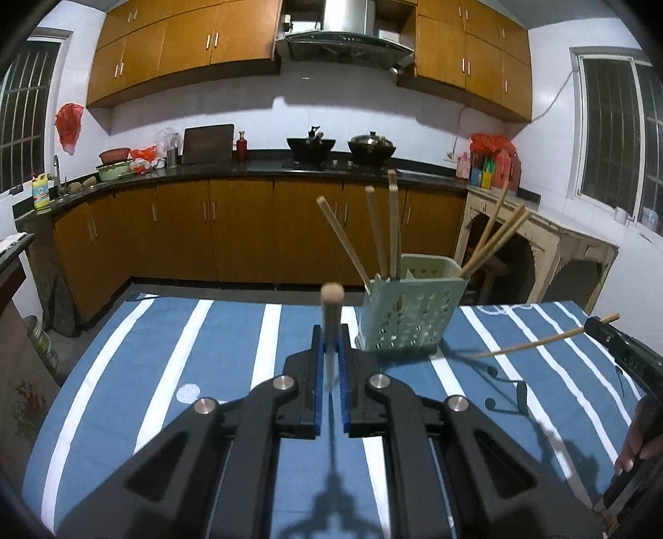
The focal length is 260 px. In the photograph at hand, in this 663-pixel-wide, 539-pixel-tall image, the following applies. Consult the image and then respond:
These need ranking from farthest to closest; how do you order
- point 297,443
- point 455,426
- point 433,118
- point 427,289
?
point 433,118 > point 427,289 > point 297,443 > point 455,426

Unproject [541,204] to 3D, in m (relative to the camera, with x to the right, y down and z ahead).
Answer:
(1.660, -0.517, 1.437)

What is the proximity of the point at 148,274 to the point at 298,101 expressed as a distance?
5.504ft

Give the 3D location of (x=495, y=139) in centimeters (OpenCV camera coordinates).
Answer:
(140.2, -111.5, 162.0)

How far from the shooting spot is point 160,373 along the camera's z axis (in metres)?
0.280

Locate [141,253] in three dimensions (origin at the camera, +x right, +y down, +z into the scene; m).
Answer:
(-1.316, -0.120, 1.414)

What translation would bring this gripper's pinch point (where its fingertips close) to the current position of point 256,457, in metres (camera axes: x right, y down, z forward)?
(-0.017, 0.009, -0.084)

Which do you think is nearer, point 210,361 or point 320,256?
point 210,361

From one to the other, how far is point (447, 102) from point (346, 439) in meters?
2.306

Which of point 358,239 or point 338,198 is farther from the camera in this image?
point 358,239

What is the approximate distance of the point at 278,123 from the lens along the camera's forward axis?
64.63 inches

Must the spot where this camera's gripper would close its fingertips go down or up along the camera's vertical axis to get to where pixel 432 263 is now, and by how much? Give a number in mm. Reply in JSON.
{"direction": "up", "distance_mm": 44}

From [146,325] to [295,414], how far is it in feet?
1.414

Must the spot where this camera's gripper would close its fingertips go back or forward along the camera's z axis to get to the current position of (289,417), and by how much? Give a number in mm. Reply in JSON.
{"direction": "back", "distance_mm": 65}

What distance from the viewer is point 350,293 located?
1680mm

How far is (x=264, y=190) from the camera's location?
1329 mm

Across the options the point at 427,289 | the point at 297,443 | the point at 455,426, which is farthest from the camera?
the point at 427,289

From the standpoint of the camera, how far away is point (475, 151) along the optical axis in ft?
5.629

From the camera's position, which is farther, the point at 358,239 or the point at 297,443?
the point at 358,239

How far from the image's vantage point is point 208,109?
1.516 meters

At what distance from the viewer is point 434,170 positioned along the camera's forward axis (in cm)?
187.5

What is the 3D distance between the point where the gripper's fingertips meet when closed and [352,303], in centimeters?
145.9

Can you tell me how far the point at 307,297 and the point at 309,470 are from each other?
4.624ft

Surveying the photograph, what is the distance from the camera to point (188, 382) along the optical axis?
11.03 inches

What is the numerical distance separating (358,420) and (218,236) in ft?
5.056

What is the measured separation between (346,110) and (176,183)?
4.246 feet

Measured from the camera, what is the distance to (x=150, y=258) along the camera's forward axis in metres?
1.440
